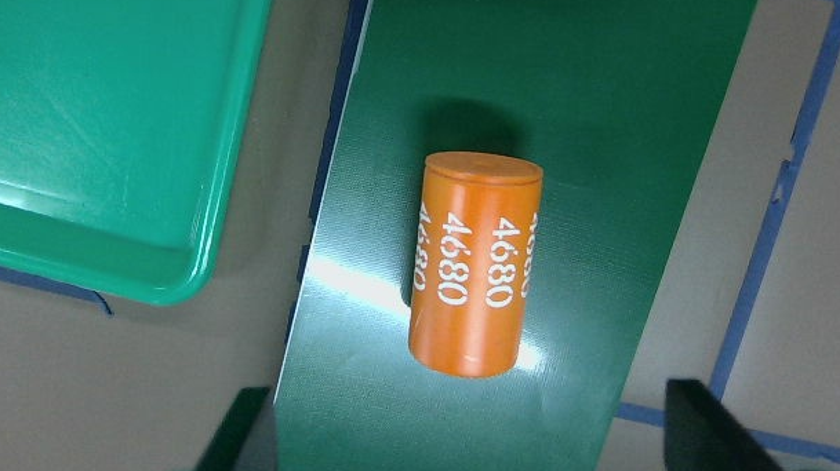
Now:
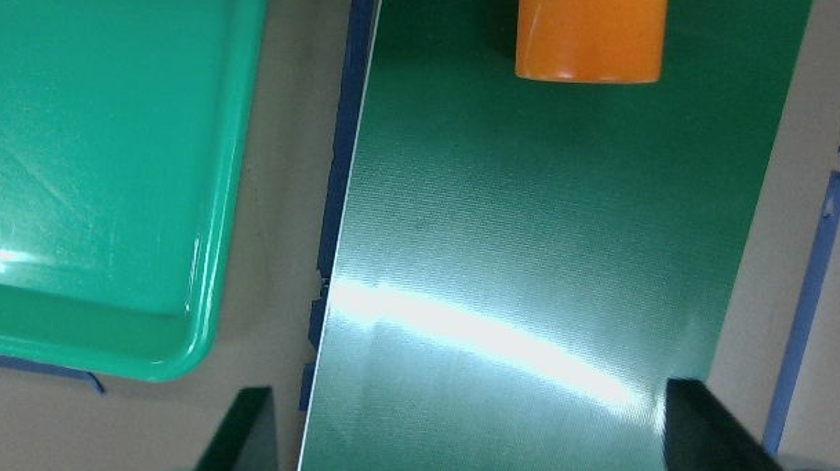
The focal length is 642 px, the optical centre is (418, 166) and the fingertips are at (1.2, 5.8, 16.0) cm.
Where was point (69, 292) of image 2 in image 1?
[85, 221]
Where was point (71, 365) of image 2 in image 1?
[81, 284]
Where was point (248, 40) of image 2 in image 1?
out of view
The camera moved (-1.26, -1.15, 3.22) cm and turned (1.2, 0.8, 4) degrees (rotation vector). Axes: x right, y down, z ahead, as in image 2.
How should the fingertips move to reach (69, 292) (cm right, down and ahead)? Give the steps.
Same point in image 1: (85, 221)
Lens distortion: small
With the camera's turn undone = (85, 221) rotated by (-1.2, -0.8, -4) degrees = (78, 259)
Disparity in y = 259 - 292 = -33 px
Pixels from centre = 259 - 166 = 93 px
Depth = (focal length * move down - pixels from centre * move ahead) / disparity = (642 * (-1.15) - 93 * 3.22) / (-33) = (-738.3 - 299.46) / (-33) = -1037.76 / (-33) = 31.4 cm
Right of the camera = (x - centre x) * depth / focal length = (69 - 418) * 31.4 / 642 = -17.1 cm
Down from the camera = (y - centre y) * depth / focal length = (292 - 166) * 31.4 / 642 = 6.2 cm
Offset = (right, down, depth) - fingertips = (-17.1, 6.2, 31.4) - (1.2, 5.8, 16.0) = (-18.3, 0.4, 15.4) cm
If I closed now, would that point be between the fingertips? no
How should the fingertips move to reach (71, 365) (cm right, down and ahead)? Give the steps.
Same point in image 1: (81, 284)
Lens distortion: small
With the camera's turn undone = (81, 284) rotated by (-1.2, -0.8, -4) degrees = (78, 323)
Disparity in y = 323 - 365 = -42 px
Pixels from centre = 323 - 166 = 157 px
Depth = (focal length * move down - pixels from centre * move ahead) / disparity = (642 * (-1.15) - 157 * 3.22) / (-42) = (-738.3 - 505.54) / (-42) = -1243.84 / (-42) = 29.6 cm
Right of the camera = (x - centre x) * depth / focal length = (71 - 418) * 29.6 / 642 = -16.0 cm
Down from the camera = (y - centre y) * depth / focal length = (365 - 166) * 29.6 / 642 = 9.2 cm
Offset = (right, down, depth) - fingertips = (-16.0, 9.2, 29.6) - (1.2, 5.8, 16.0) = (-17.2, 3.4, 13.6) cm
If I closed now, would that point be between the fingertips? no
